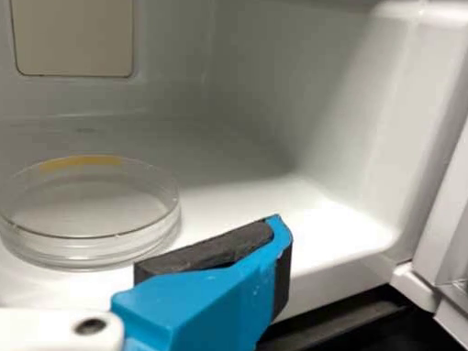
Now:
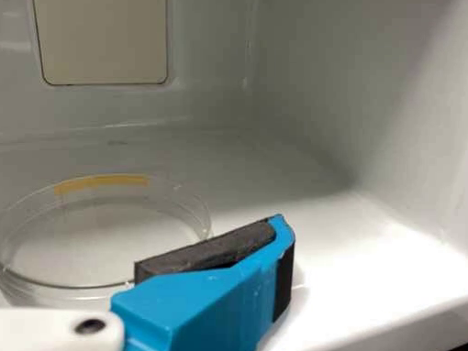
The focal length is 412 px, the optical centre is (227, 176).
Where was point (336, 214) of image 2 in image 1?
[278, 192]
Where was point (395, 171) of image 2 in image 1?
[325, 157]
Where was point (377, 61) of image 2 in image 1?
[313, 68]
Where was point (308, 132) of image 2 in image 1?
[257, 124]
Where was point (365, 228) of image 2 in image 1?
[301, 202]
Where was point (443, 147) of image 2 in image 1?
[359, 138]
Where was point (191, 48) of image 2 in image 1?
[154, 46]
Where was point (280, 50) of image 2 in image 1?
[234, 52]
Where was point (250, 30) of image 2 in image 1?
[207, 32]
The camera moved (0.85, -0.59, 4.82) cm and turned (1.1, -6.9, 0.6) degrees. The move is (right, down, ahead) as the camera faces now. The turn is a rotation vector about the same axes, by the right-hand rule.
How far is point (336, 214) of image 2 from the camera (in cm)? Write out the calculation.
In image 1: (278, 192)
Lens distortion: small
With the camera's turn undone = (278, 192) rotated by (-1.1, 6.9, -0.6) degrees = (330, 200)
Disparity in y = 200 − 214 = -14 px
Pixels from centre = 200 − 176 = 24 px
Depth = (focal length × move down − pixels from centre × move ahead) / disparity = (412 × (-0.59) − 24 × 4.82) / (-14) = (-243.08 − 115.68) / (-14) = -358.76 / (-14) = 25.6 cm
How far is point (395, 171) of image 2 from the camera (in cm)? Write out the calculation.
In image 1: (325, 157)
Lens distortion: small
With the camera's turn undone = (325, 157) rotated by (-1.1, 6.9, -0.6) degrees = (379, 163)
Disparity in x = 379 − 395 = -16 px
Pixels from centre = 379 − 227 = 152 px
Depth = (focal length × move right − pixels from centre × move ahead) / disparity = (412 × 0.85 − 152 × 4.82) / (-16) = (350.2 − 732.64) / (-16) = -382.44 / (-16) = 23.9 cm
